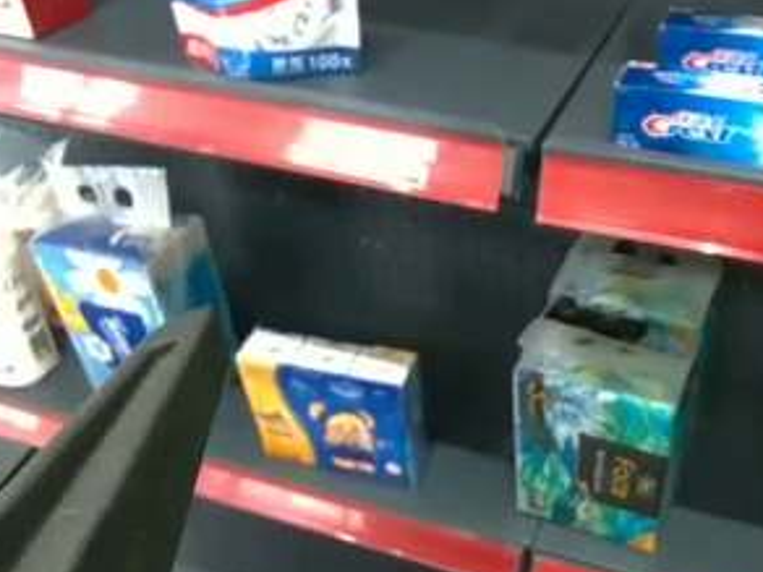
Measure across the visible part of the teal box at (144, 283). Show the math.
Actual span ≈ 14.7 cm
Edge pixels: (61, 310), (213, 262)
Span in pixels = √((213 − 61)² + (310 − 262)²) = 159 px
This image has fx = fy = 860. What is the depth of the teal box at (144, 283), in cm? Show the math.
Distance = focal length × actual span / span in pixels = 860 × 14.7 / 159 = 79.5 cm
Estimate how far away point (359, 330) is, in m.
1.02
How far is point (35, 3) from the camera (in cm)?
58.9
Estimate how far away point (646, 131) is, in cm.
48.9
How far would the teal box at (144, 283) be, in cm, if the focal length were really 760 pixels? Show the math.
Distance = focal length × actual span / span in pixels = 760 × 14.7 / 159 = 70.3 cm
